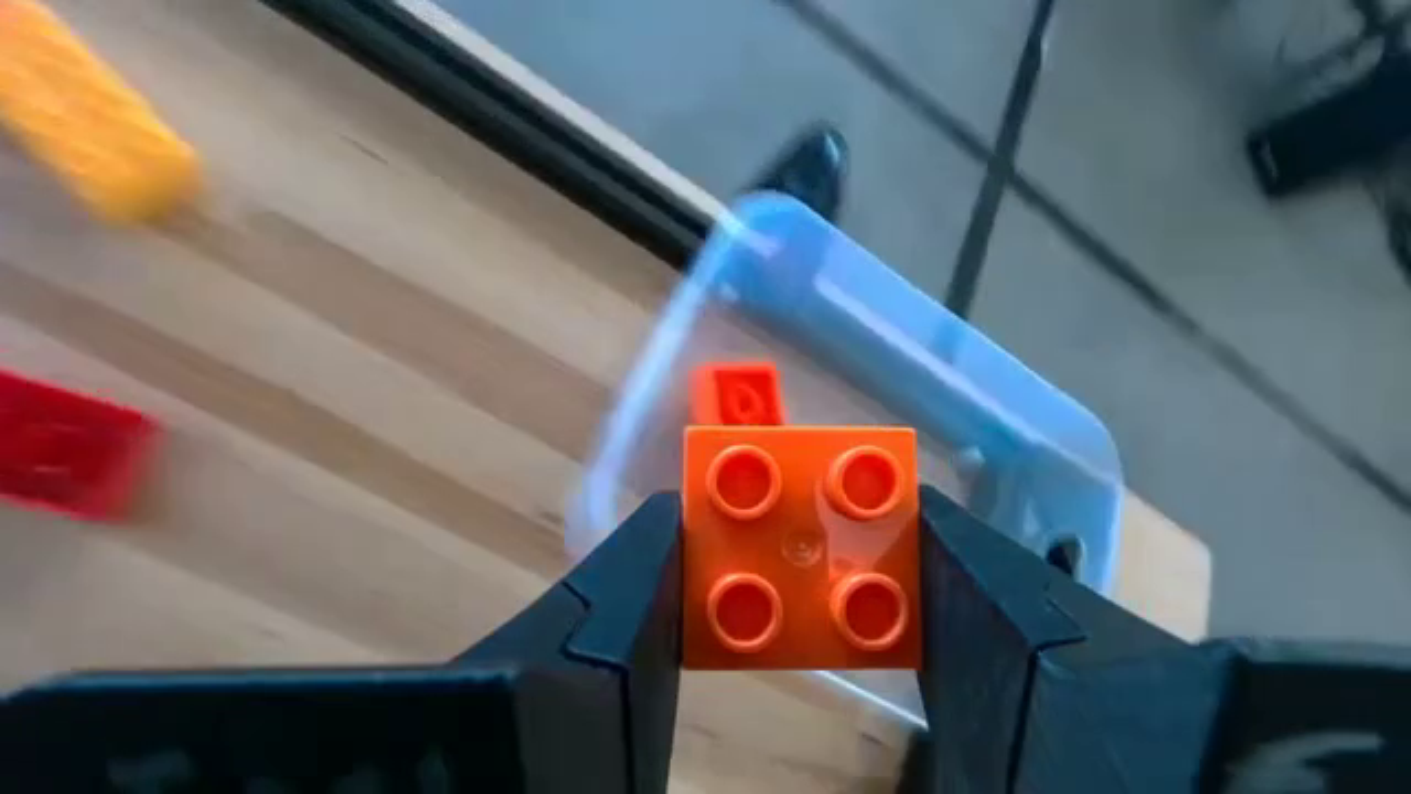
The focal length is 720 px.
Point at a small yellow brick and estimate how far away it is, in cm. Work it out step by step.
Location: (80, 120)
Endpoints: (40, 158), (117, 76)
Apparent size = √((117 − 40)² + (158 − 76)²) = 112 px
Real size ≈ 3.3 cm
Depth = focal length × real size ÷ apparent size = 720 × 3.3 ÷ 112 = 21.2 cm
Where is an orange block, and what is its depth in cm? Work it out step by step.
Location: (801, 543)
Endpoints: (802, 426), (802, 667)
Apparent size = 667 − 426 = 241 px
Real size ≈ 3.0 cm
Depth = focal length × real size ÷ apparent size = 720 × 3.0 ÷ 241 = 9.0 cm
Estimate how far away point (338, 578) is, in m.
0.23
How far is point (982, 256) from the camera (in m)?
1.64
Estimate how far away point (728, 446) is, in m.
0.09
